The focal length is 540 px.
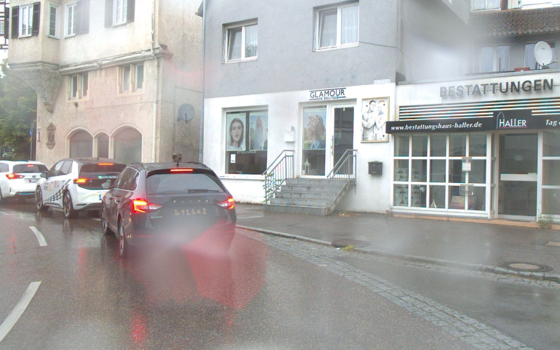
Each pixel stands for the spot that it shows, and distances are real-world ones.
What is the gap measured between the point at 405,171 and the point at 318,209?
2.77 metres

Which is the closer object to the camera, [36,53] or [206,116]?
[206,116]

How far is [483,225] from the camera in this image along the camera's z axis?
43.8ft

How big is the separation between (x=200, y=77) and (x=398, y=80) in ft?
35.7

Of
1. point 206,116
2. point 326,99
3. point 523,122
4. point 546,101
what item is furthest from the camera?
point 206,116

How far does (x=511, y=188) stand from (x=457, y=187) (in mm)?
3402

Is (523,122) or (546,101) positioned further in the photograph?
(546,101)

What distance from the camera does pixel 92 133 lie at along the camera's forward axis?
24848 mm

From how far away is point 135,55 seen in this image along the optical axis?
2244 centimetres

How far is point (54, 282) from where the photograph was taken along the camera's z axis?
7.18 metres

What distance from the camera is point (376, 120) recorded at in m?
16.0

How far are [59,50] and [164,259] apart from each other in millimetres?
20807

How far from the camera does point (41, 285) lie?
23.1ft

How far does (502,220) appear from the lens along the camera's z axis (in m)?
13.6

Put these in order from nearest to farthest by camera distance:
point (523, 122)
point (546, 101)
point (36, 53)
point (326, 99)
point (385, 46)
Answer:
point (523, 122) → point (546, 101) → point (385, 46) → point (326, 99) → point (36, 53)

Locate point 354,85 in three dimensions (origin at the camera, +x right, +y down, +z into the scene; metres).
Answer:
(2.27, -2.58, 16.45)

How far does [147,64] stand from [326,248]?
49.2 feet

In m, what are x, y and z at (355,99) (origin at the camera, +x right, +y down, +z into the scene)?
(2.32, -2.23, 16.66)

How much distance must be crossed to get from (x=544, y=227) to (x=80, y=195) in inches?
455

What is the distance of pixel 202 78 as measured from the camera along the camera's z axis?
23917mm

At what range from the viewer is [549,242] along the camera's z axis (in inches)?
418

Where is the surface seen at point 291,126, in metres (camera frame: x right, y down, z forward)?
(0.38, -1.51, 17.82)
